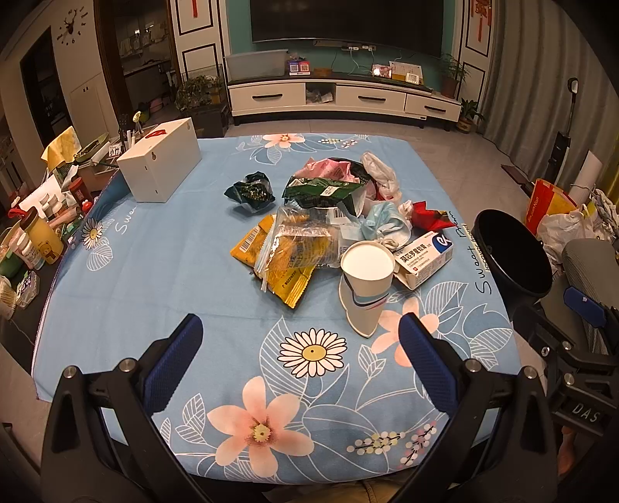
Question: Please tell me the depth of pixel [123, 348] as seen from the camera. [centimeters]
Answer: 24.7 centimeters.

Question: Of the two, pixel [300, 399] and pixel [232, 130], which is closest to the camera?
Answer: Pixel [300, 399].

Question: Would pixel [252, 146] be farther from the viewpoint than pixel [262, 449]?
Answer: Yes.

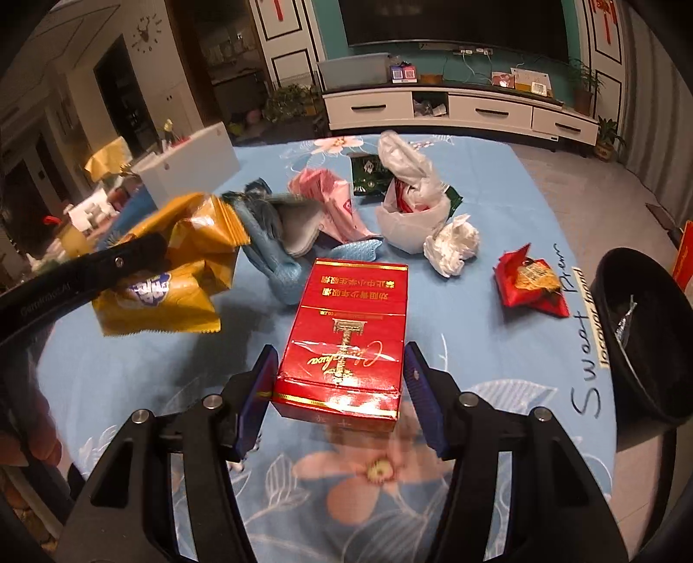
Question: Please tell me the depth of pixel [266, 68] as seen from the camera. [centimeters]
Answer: 163.7 centimeters.

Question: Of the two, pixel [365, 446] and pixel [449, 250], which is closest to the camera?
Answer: Pixel [365, 446].

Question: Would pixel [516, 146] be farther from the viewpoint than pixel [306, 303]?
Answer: Yes.

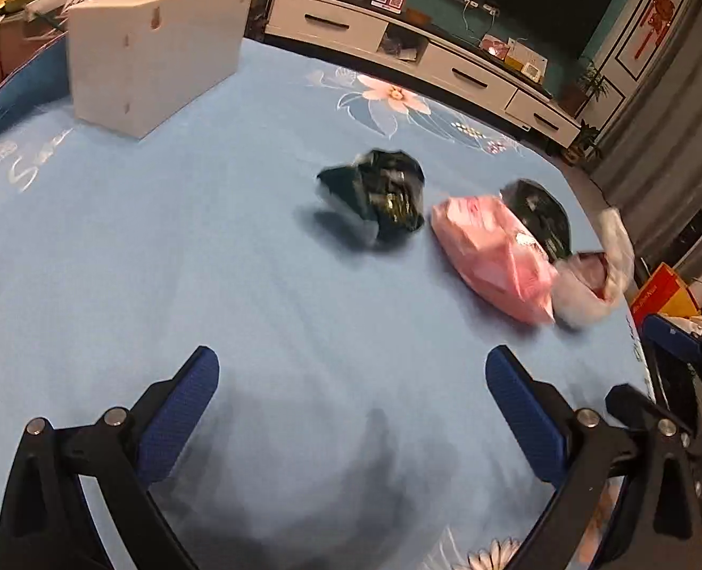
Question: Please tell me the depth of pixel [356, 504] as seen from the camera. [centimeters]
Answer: 13.5 centimeters.

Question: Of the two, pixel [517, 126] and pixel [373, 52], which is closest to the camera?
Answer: Pixel [373, 52].

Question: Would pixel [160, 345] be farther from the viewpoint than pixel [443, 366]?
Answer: No.

